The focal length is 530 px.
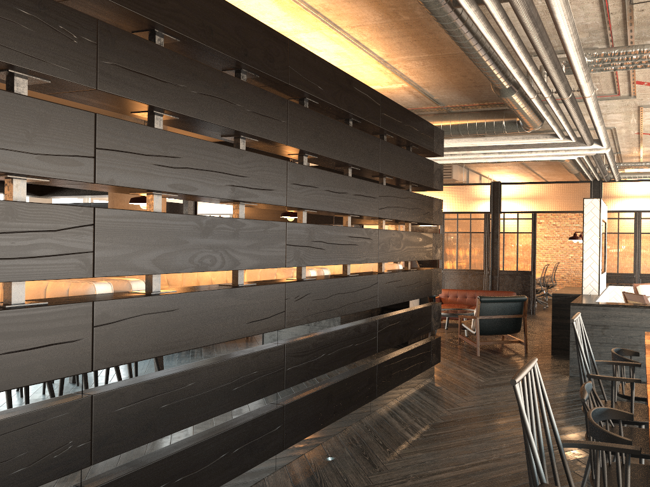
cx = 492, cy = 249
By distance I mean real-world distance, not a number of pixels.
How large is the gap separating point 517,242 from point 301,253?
8190 mm

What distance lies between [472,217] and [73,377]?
9.77 metres

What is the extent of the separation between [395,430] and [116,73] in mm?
2980

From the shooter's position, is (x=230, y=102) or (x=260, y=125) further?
(x=260, y=125)

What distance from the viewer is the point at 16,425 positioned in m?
1.90

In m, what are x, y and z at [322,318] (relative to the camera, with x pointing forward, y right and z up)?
(3.73, -1.20, -0.49)

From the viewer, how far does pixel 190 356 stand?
8.86 ft

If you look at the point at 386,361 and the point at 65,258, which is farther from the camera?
the point at 386,361

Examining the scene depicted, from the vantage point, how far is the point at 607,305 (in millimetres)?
5818

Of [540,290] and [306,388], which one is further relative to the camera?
[540,290]

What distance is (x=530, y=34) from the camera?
3.12m

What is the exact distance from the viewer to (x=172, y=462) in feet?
8.34

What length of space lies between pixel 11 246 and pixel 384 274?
9.35 ft

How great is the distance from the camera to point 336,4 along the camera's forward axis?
363 centimetres

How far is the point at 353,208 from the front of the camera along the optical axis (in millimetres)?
4111

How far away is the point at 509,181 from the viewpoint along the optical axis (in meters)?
13.2

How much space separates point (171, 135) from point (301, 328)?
1546 millimetres

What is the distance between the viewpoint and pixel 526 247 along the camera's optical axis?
1143 cm

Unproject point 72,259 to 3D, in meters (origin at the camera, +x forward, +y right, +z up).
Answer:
(2.08, -1.66, -0.04)

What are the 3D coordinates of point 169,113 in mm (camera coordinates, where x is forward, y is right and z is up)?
(2544, -1560, 654)

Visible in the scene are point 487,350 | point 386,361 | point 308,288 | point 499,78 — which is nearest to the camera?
point 308,288

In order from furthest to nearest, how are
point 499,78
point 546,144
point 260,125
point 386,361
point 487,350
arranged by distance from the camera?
point 487,350 > point 546,144 > point 386,361 > point 499,78 > point 260,125

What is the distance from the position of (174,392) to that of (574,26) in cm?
289
